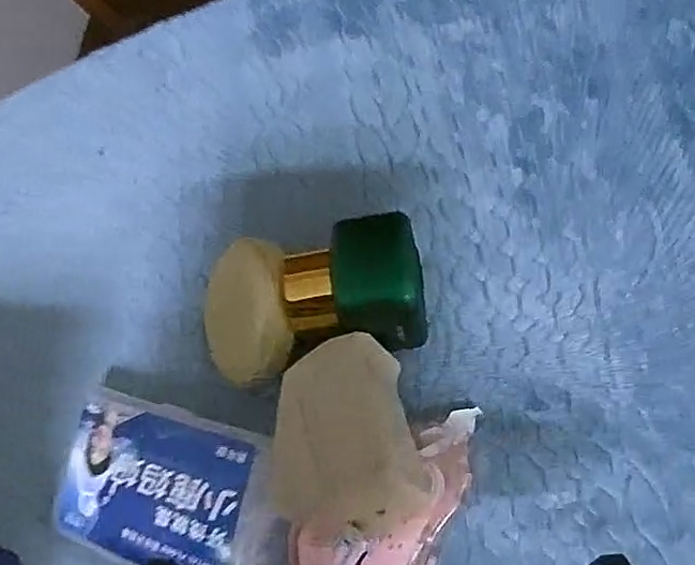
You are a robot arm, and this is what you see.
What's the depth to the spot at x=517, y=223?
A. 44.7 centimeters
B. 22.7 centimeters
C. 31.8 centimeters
B. 22.7 centimeters

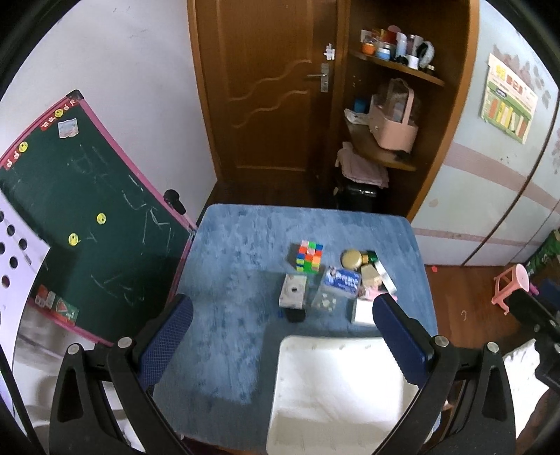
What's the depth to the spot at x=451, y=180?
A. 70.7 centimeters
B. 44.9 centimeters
A. 70.7 centimeters

